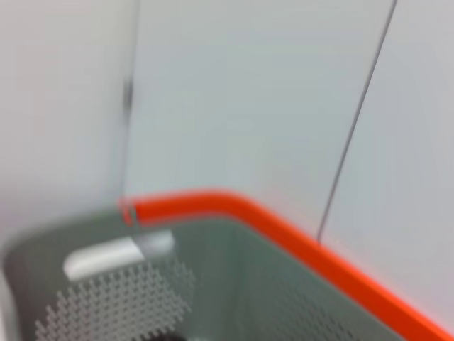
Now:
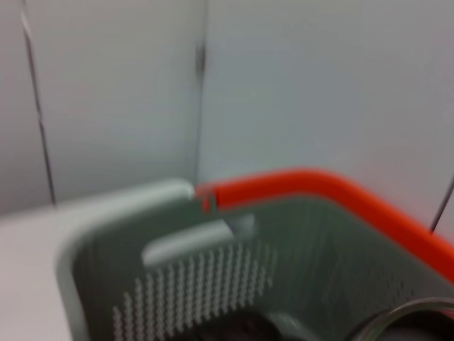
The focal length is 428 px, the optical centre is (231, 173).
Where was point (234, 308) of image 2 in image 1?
[155, 334]
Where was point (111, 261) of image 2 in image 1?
[35, 269]
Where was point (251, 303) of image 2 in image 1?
[172, 329]
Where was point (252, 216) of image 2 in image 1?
[169, 233]
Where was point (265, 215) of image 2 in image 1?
[182, 236]
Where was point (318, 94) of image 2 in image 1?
[228, 136]
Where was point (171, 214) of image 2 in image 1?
[93, 227]
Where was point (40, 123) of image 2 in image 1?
out of view
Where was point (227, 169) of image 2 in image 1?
hidden
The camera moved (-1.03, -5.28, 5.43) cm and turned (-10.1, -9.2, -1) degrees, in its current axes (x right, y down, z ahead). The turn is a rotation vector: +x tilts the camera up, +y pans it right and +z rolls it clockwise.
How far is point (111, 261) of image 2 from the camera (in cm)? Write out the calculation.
In image 1: (35, 269)
Lens distortion: small
With the camera's turn undone = (35, 269) rotated by (10.1, 9.2, 1) degrees = (116, 186)
Shift in y = 186 - 261 = -75 px
Pixels from centre = 186 - 173 = 13 px
Depth = (focal length * move down - pixels from centre * move ahead) / shift = (428 * (-5.28) - 13 * 5.43) / (-75) = (-2259.84 - 70.59) / (-75) = -2330.43 / (-75) = 31.1 cm
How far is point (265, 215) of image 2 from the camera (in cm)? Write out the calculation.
In image 1: (182, 236)
Lens distortion: small
With the camera's turn undone = (182, 236) rotated by (10.1, 9.2, 1) degrees = (251, 160)
Shift in y = 160 - 215 = -55 px
Pixels from centre = 160 - 173 = -13 px
Depth = (focal length * move down - pixels from centre * move ahead) / shift = (428 * (-5.28) - (-13) * 5.43) / (-55) = (-2259.84 - (-70.59)) / (-55) = -2189.25 / (-55) = 39.8 cm
